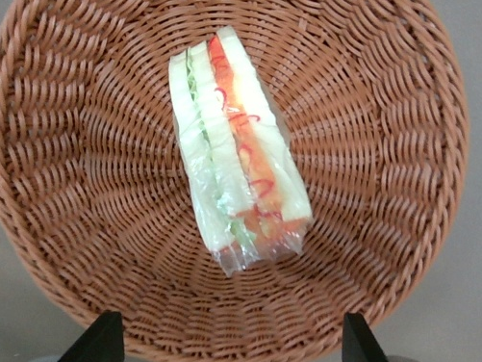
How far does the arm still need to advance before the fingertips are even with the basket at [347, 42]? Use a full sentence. The approach-axis offset between the TCP and the basket at [347, 42] is 10.5 centimetres.
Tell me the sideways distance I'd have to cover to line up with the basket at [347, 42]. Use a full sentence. To line the gripper up with the basket at [347, 42], it needs to move 6.8 centimetres to the right.
